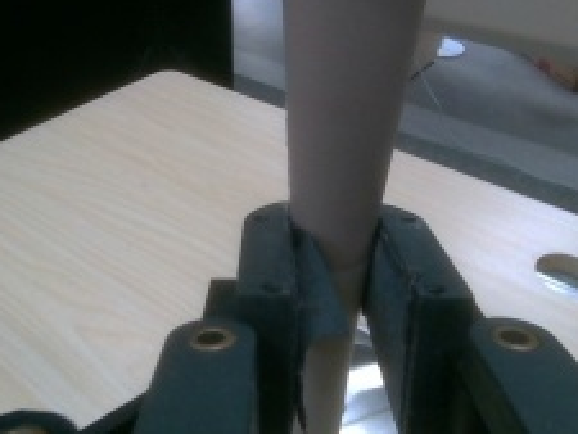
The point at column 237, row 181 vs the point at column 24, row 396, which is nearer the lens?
The point at column 24, row 396
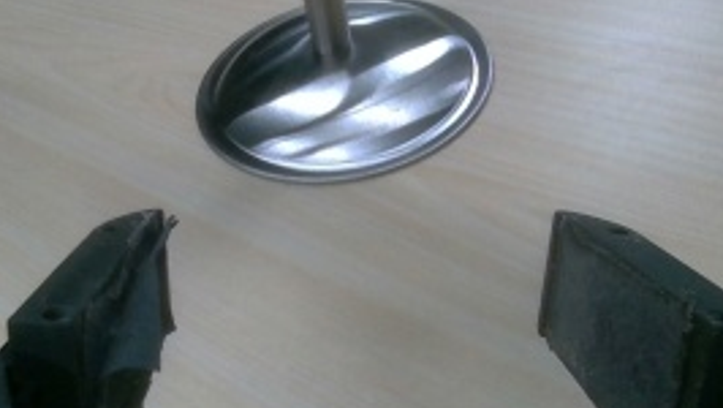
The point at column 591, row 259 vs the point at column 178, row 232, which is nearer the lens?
The point at column 591, row 259
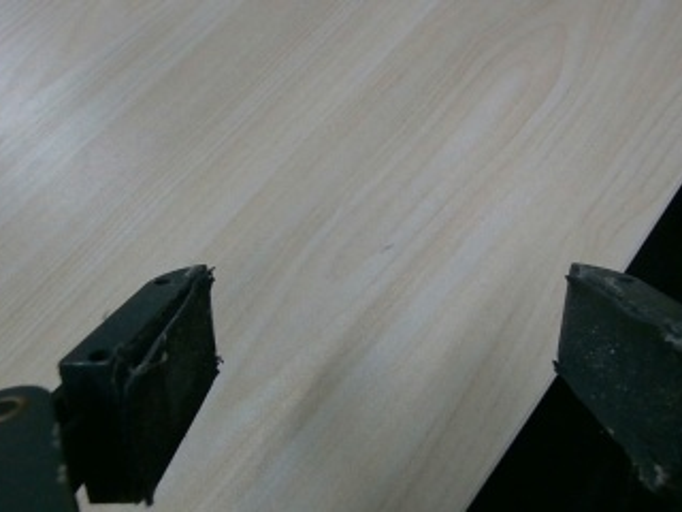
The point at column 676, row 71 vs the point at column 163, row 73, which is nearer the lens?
The point at column 676, row 71
